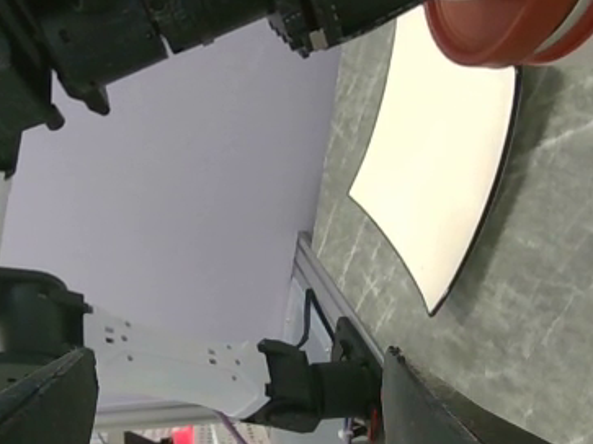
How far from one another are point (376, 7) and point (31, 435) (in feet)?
0.936

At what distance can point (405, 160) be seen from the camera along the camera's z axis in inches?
24.17

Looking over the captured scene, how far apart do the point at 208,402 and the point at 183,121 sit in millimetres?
373

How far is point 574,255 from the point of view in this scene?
0.425m

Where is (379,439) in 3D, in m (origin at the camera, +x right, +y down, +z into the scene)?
(0.090, 0.235, 0.679)

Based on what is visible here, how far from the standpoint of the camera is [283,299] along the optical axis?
38.61 inches

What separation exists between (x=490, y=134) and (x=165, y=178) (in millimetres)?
473

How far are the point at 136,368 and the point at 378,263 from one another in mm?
291

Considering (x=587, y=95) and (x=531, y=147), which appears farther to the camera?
(x=531, y=147)

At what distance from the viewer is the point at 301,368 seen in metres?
0.659

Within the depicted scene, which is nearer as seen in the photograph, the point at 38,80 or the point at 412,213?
the point at 38,80

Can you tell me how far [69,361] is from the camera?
130 millimetres

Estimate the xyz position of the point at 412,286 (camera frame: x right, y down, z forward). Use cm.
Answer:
(11.2, 6.3, 62.8)

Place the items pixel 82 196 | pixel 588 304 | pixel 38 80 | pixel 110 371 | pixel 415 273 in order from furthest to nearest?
pixel 82 196
pixel 415 273
pixel 110 371
pixel 588 304
pixel 38 80

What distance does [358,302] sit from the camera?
0.750 m

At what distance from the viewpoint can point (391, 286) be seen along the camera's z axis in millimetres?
671

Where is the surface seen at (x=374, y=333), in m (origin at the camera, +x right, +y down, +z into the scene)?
(0.086, 0.123, 0.705)

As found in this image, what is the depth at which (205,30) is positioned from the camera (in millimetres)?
314

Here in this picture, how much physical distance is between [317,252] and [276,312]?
6.18 inches

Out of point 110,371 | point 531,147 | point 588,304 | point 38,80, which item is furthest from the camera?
point 110,371

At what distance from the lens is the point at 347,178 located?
788 millimetres

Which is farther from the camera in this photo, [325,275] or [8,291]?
[325,275]

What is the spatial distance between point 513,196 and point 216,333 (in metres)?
0.591
